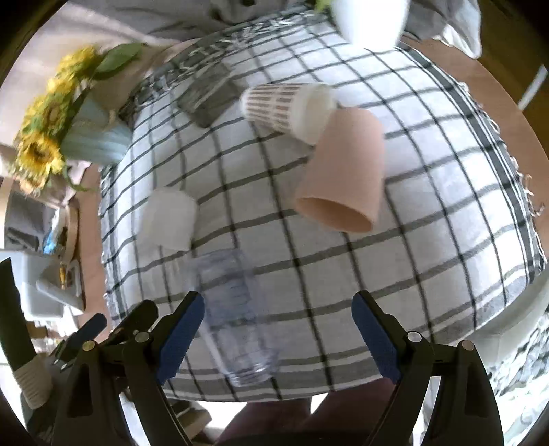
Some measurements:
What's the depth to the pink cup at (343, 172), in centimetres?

Around 15 centimetres

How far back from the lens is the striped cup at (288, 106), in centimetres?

Around 18 centimetres

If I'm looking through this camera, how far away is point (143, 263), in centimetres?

Around 28 centimetres

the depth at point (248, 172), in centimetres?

Around 24 centimetres

